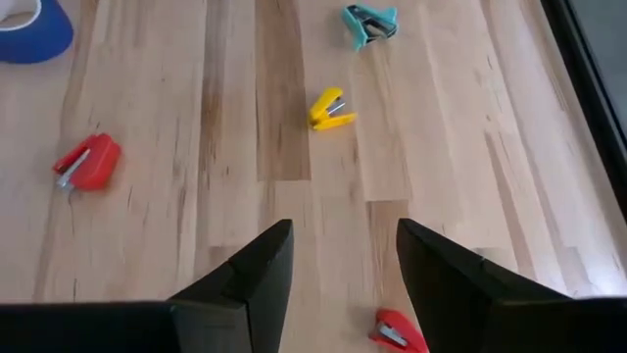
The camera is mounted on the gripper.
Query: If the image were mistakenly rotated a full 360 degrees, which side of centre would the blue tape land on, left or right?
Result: left
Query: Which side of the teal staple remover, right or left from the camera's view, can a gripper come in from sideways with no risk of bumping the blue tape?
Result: right
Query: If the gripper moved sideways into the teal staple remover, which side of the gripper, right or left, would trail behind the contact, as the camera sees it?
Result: left
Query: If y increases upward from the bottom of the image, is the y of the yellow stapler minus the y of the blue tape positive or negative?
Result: negative
